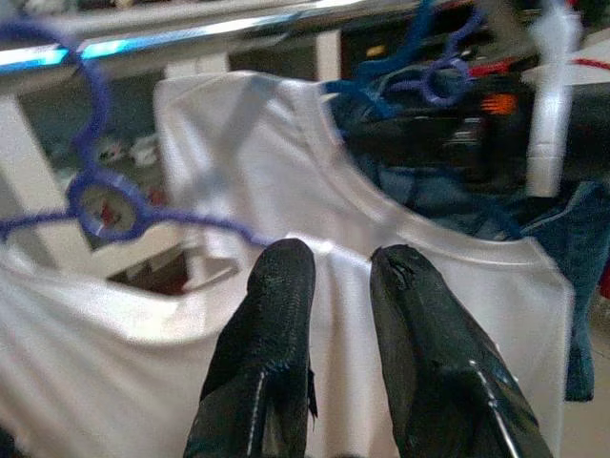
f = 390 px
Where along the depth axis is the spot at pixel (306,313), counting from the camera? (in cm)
7.3cm
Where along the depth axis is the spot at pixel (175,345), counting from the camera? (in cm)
26.1cm
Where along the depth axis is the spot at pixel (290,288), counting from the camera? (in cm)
7.6cm
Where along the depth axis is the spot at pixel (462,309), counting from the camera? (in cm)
7.1cm
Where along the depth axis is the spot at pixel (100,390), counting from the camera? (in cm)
28.2cm
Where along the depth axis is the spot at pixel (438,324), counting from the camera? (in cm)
6.6cm
